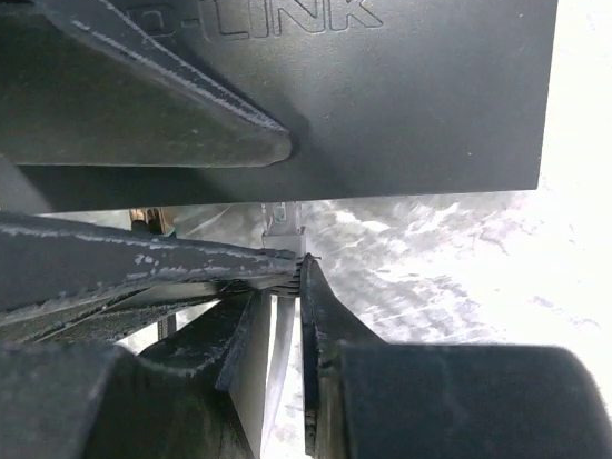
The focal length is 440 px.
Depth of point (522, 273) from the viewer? around 0.155 m
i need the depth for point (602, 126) around 0.133 m
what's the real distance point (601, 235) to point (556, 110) around 0.047 m
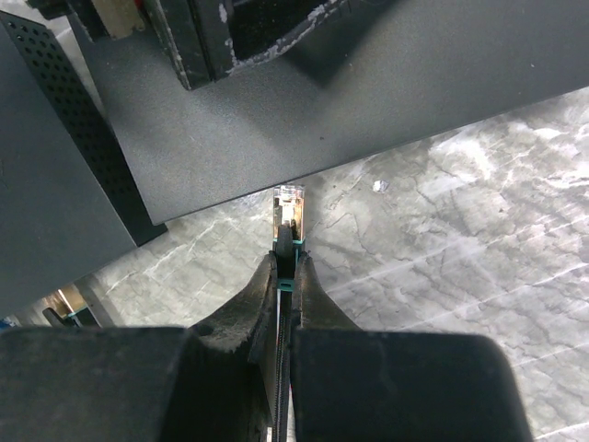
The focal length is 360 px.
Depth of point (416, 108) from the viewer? around 0.117 m
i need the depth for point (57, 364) around 0.032 m
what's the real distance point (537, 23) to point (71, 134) around 0.162 m
